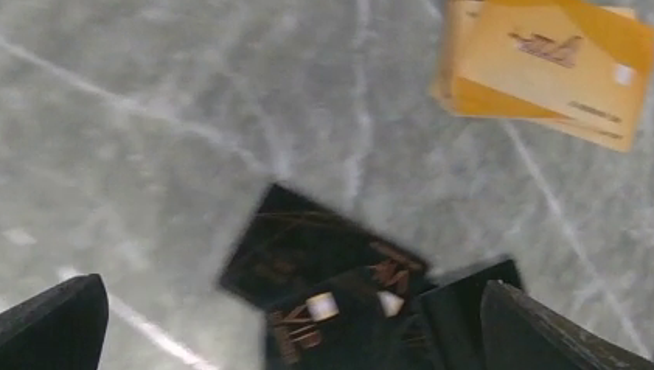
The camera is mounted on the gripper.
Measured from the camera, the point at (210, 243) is 0.315 metres away.
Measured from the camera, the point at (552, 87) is 0.315 metres away.
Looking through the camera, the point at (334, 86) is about 0.325 metres away.
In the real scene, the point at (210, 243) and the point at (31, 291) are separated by 0.085 metres, point to point.
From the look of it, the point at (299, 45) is 0.324 metres from the camera.
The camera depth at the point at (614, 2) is 0.339 metres.
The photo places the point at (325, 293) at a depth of 0.311 metres.
